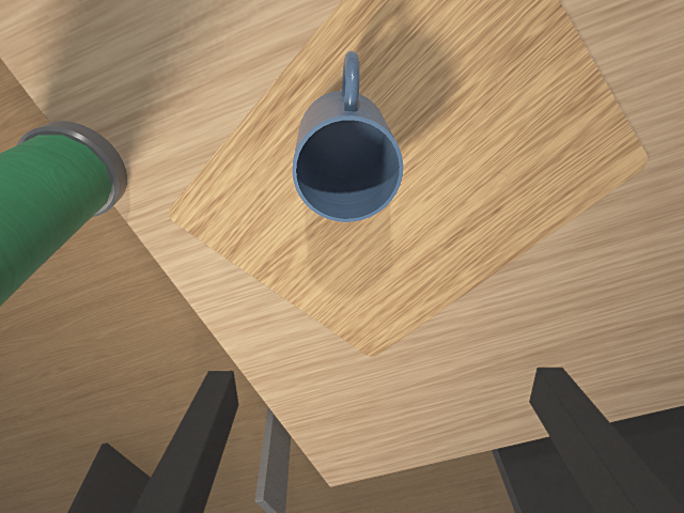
I need to move sideways to line up with the mug near <346, 153>, and the move is 7 mm left.
In the pointing direction, the distance still to close between the jaws and the mug near <346, 153> is 307 mm.
To grasp pixel <535, 257>, the jaws have to slide right.
